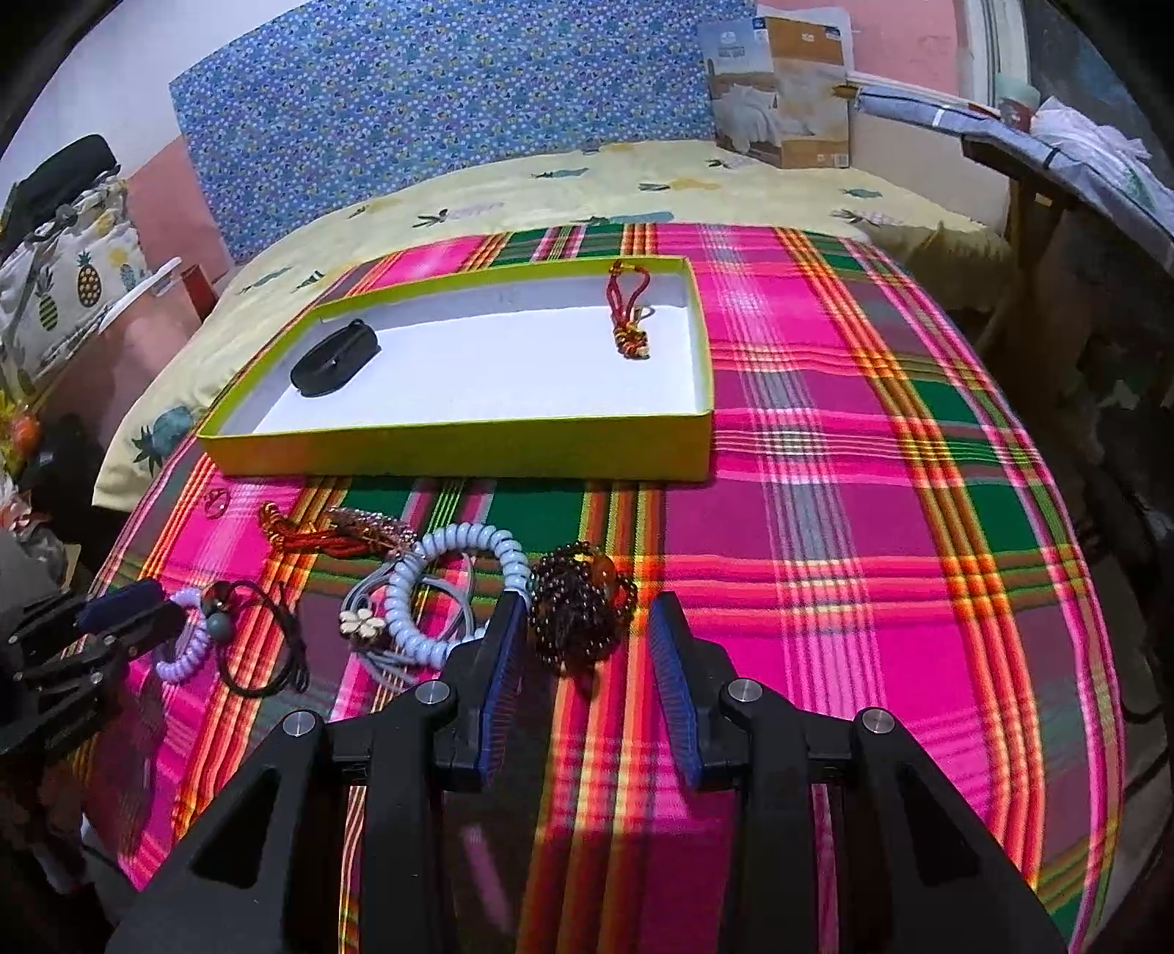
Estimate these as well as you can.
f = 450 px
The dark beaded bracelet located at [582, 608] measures 4 centimeters across.
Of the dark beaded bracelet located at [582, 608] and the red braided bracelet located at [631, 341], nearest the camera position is the dark beaded bracelet.
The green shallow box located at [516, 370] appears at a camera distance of 23 centimeters.
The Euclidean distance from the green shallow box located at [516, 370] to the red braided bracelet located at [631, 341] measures 6 centimeters.
